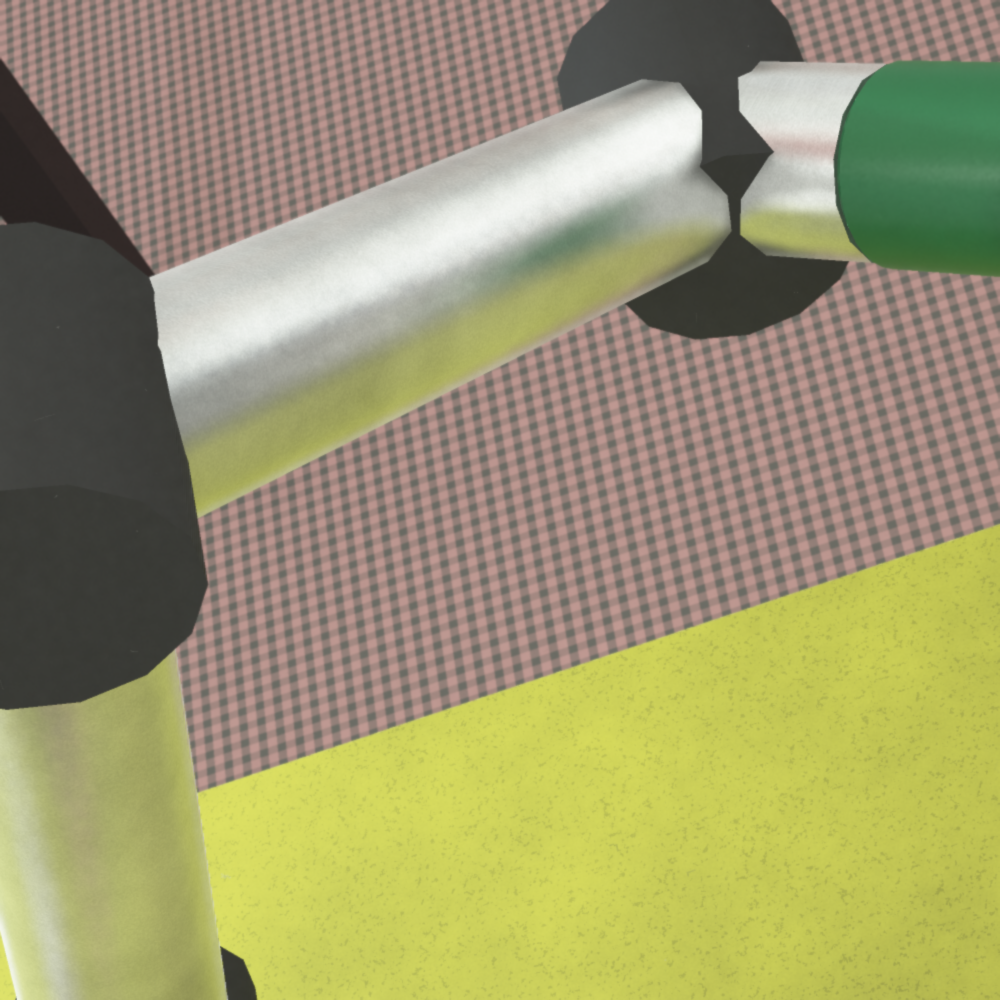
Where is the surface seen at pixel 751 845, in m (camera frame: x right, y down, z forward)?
(0.087, 0.120, 1.057)

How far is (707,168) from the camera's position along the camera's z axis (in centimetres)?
89.4

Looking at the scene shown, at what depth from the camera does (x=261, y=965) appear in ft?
3.62

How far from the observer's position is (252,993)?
0.96 m

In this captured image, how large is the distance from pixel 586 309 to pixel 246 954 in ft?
1.15

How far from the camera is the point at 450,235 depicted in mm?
805

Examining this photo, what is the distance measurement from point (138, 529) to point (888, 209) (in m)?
0.29

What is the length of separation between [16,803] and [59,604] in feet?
0.32

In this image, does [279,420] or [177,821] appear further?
[177,821]

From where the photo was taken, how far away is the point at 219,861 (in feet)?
3.73

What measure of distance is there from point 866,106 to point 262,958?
0.41 meters

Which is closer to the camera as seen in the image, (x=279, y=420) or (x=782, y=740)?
(x=279, y=420)

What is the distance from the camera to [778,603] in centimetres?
111.3

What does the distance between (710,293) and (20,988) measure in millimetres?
293

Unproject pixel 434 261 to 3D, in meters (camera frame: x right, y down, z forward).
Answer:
(-0.017, -0.062, 0.796)

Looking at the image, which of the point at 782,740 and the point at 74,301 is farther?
the point at 782,740

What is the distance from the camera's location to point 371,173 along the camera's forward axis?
2457mm

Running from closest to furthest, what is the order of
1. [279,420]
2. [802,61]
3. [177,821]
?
[279,420] < [177,821] < [802,61]

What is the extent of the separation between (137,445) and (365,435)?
1612 millimetres

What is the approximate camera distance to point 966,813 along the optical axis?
40.68 inches

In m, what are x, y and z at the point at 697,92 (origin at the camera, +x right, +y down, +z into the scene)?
(0.059, -0.122, 0.911)

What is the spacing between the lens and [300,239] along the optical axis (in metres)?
0.78

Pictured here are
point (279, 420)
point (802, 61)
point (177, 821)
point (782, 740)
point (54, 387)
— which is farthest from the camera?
point (782, 740)
